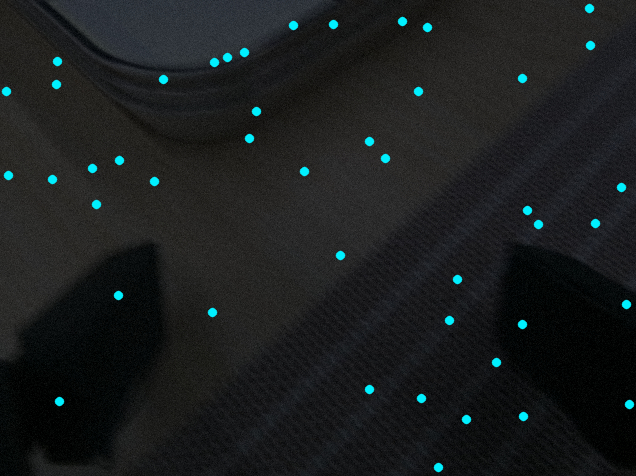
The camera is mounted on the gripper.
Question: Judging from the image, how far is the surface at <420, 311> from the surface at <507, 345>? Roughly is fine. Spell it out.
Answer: Twenty millimetres.

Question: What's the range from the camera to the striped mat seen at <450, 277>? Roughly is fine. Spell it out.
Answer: One hundred ten millimetres.

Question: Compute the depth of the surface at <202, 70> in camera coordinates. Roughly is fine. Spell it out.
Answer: One hundred one millimetres.

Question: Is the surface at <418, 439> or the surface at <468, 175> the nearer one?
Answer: The surface at <418, 439>.

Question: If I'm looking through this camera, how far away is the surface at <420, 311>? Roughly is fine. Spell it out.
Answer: One hundred five millimetres.

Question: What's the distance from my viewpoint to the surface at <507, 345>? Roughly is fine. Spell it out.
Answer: Ninety-nine millimetres.

